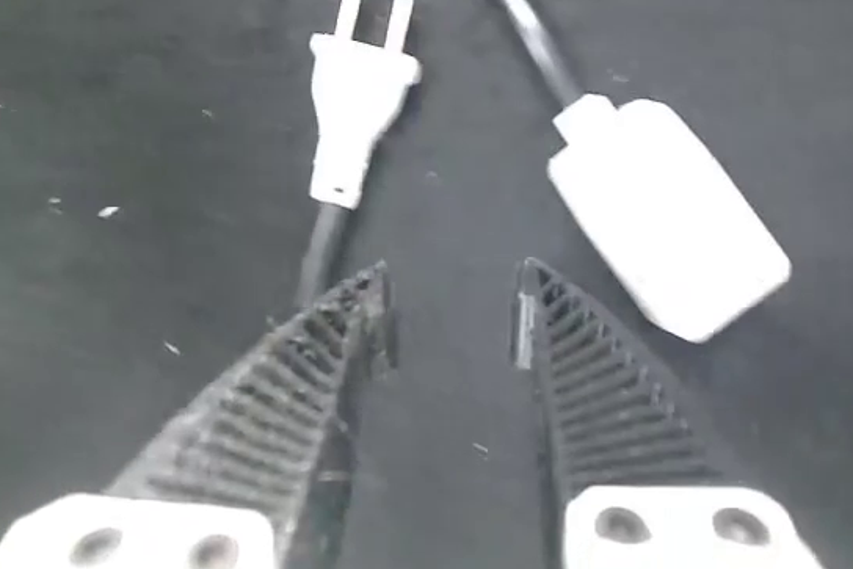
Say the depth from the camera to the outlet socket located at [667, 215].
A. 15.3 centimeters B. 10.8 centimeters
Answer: A.
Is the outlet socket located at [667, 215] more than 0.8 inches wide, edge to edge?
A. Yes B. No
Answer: A.
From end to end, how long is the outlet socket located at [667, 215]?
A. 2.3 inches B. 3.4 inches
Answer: A.
